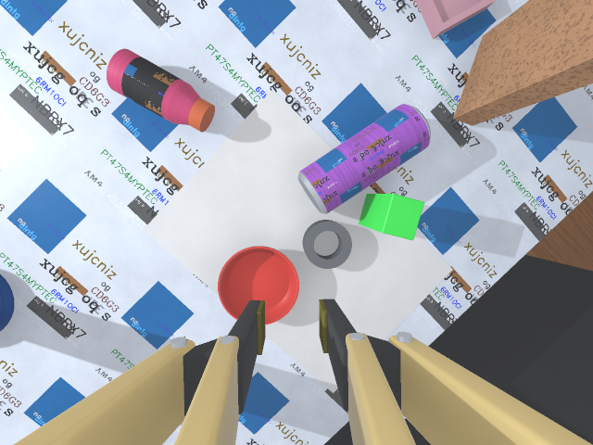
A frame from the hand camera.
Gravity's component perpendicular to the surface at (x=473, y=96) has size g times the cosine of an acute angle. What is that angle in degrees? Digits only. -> 90
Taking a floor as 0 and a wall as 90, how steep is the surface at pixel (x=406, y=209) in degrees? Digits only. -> 0
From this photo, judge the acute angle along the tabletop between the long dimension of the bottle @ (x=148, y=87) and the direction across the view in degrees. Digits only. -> 29
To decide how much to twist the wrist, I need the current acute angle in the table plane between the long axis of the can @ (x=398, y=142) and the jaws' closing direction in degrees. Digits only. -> 33
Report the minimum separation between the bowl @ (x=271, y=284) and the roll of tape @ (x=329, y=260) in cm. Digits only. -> 1.7
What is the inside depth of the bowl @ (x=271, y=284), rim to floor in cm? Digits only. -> 1.9
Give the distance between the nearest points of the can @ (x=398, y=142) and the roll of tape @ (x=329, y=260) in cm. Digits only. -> 0.9
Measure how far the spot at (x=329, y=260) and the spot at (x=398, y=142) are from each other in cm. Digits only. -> 14.2
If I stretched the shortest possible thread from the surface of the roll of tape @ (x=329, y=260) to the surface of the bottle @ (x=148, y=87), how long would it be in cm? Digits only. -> 15.3
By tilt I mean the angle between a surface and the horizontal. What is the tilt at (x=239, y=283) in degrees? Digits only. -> 0
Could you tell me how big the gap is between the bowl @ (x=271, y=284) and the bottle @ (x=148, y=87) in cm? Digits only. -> 12.9
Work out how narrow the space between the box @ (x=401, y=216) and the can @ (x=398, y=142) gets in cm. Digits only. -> 1.0
